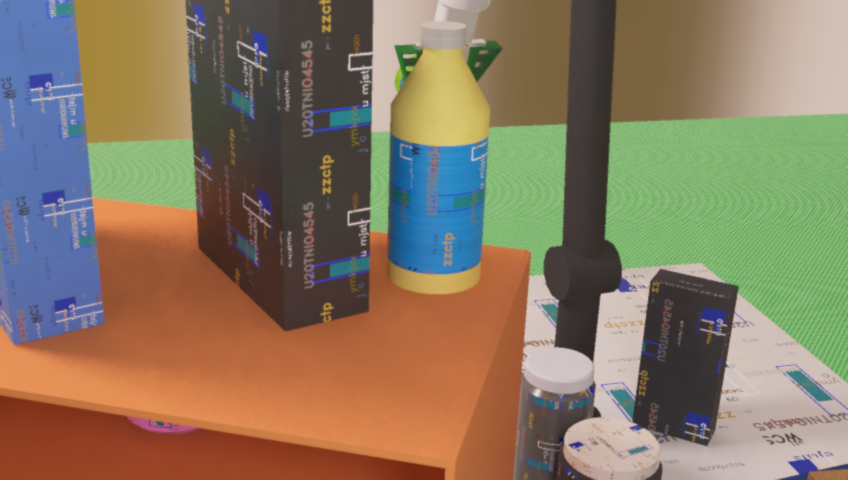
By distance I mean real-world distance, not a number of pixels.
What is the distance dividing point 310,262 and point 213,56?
6.10 inches

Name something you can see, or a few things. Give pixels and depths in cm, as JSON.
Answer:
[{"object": "bottle", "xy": [437, 169], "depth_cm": 69.5}]

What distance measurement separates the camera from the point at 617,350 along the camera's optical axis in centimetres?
125.8

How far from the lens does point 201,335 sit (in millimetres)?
662

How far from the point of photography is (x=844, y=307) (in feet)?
11.645

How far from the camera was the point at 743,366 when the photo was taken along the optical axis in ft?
4.040

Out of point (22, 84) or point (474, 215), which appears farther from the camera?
point (474, 215)

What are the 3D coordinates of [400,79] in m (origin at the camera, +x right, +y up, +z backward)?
(-0.029, 0.200, -1.299)

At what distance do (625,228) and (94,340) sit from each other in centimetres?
365.8

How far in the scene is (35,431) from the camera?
0.801m

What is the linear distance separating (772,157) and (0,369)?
4.937 meters

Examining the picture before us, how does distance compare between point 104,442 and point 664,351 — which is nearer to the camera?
point 104,442

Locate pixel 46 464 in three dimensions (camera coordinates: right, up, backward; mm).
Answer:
(-276, -164, -762)

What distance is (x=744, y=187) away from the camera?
4683mm

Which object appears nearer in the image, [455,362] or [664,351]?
[455,362]

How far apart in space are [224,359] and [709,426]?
1.985ft

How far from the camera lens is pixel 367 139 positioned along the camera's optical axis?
2.141 feet

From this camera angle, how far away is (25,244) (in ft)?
2.046
